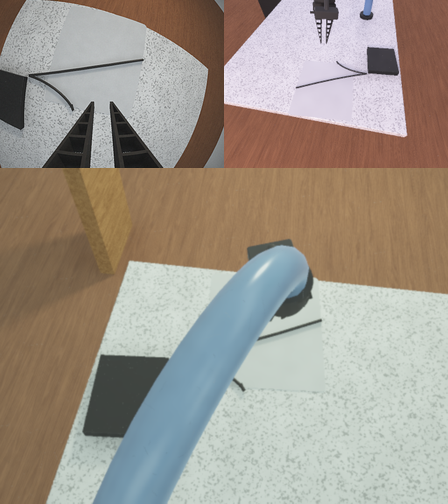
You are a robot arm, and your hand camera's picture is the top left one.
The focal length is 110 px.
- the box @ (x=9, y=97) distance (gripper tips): 299 mm
